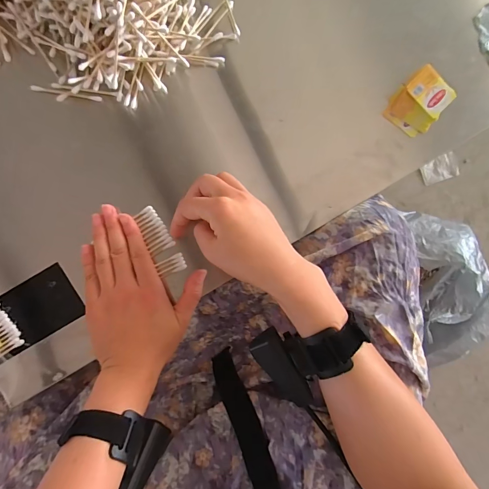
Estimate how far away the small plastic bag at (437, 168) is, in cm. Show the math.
Edges: (420, 175), (458, 162)
Real size ≈ 10.8 cm
Size in the image = sqrt((458 - 420)^2 + (175 - 162)^2) = 40 px
Focal length ≈ 330 px
Depth = focal length * real size / size in the image = 330 * 10.8 / 40 = 89.1 cm
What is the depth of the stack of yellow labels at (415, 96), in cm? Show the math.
Edges: (441, 76), (396, 127)
Real size ≈ 7.5 cm
Size in the image = sqrt((441 - 396)^2 + (127 - 76)^2) = 68 px
Depth = focal length * real size / size in the image = 330 * 7.5 / 68 = 36.4 cm
